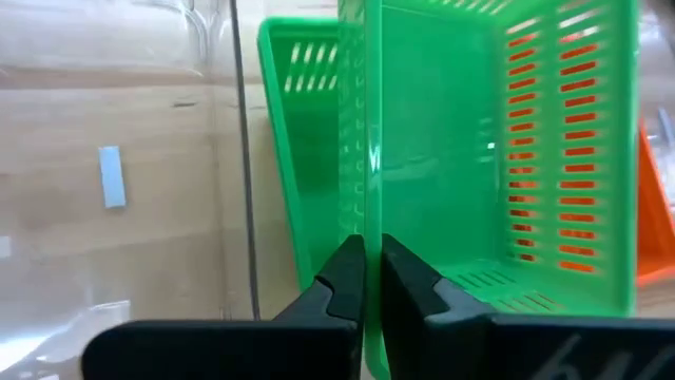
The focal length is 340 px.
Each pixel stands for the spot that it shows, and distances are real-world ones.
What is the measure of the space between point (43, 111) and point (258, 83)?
0.368 feet

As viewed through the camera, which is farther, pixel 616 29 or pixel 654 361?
pixel 616 29

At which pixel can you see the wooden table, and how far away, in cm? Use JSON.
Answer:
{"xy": [105, 253], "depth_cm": 17.2}

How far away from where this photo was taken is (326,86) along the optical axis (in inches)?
8.59

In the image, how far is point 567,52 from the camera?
0.161m

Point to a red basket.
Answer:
[657,201]

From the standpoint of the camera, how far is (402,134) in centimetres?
17.8

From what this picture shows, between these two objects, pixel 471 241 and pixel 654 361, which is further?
pixel 471 241

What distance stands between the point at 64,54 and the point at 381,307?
0.211 m

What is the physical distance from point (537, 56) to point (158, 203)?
214 mm

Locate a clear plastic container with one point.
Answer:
[158,42]

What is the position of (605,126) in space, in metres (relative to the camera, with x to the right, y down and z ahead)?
(0.118, -0.029, 0.150)

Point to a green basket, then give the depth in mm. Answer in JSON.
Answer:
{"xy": [463, 158], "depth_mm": 189}

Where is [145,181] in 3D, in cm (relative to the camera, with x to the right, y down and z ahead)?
(-10.5, -0.6, 18.3)

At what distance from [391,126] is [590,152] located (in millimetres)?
92

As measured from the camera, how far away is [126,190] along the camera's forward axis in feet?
0.588

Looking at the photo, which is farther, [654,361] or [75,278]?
[75,278]

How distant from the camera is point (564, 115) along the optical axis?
0.165 meters

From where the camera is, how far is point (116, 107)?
7.27 inches

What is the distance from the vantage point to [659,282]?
30.1 cm

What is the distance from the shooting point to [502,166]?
196 millimetres
